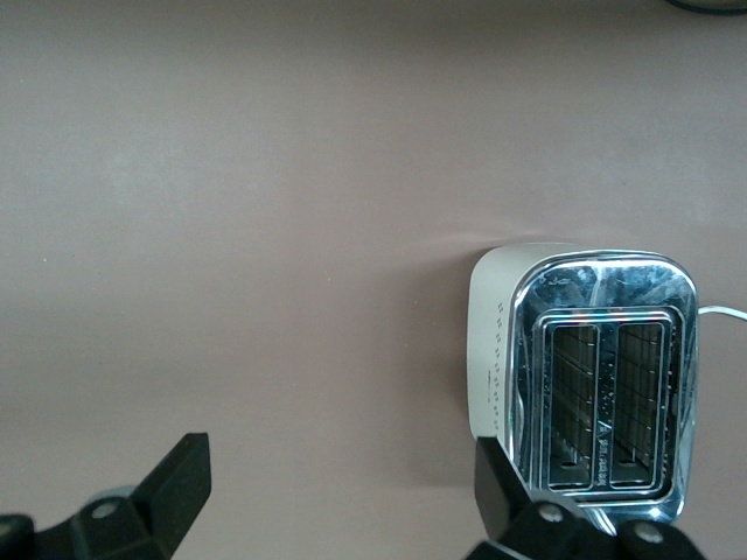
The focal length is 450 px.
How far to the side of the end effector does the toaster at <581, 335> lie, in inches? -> About 7.1 in to the right.
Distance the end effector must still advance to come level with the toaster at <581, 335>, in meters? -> Roughly 0.204 m ahead of the tips.
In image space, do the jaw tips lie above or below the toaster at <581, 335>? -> The jaw tips appear below the toaster at <581, 335> in the photo.
